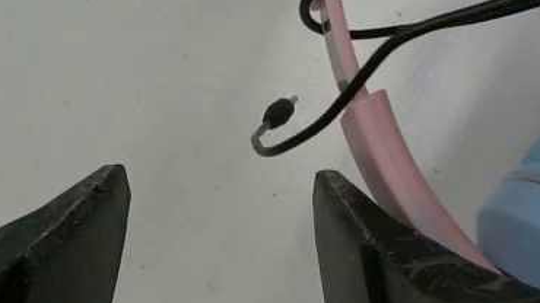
Can you see the headband? Yes or no?
Answer:
Yes
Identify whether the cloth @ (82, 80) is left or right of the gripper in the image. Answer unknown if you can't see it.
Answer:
unknown
